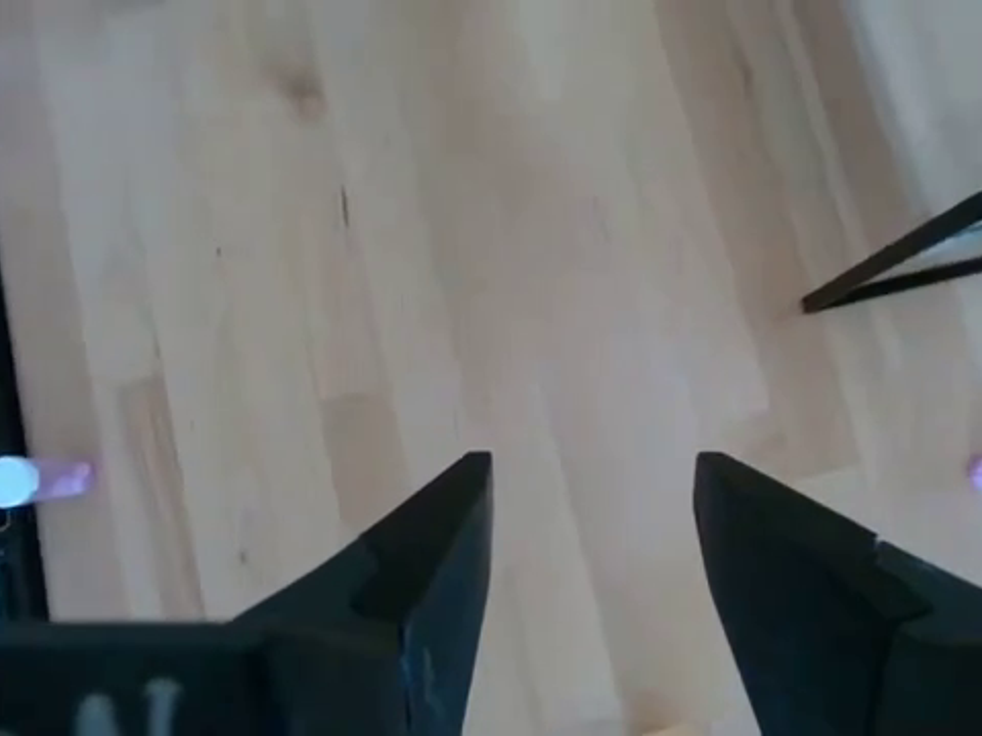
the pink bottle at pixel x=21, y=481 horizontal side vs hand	Left
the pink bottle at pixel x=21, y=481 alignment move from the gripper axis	0.288 metres to the left, 0.131 metres down
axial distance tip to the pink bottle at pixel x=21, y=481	0.216 metres
